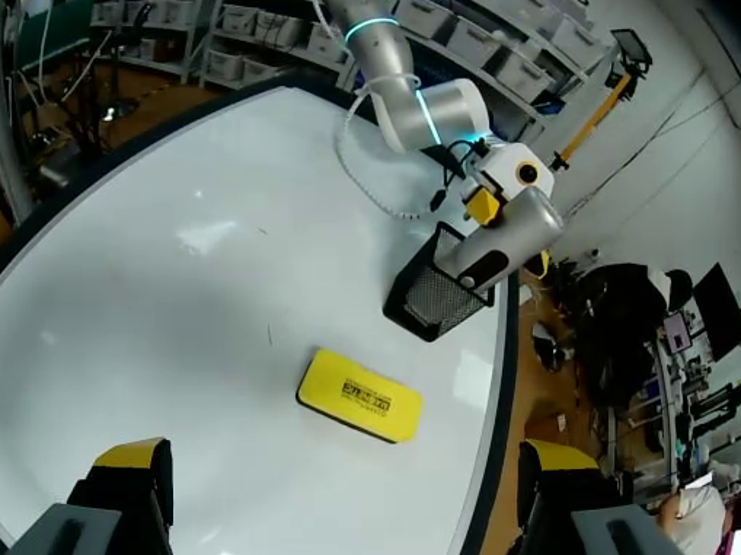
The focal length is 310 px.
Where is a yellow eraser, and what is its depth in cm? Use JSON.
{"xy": [345, 392], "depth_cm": 25.3}
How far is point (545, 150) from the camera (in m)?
1.658
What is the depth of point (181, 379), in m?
0.229
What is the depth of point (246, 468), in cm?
21.5
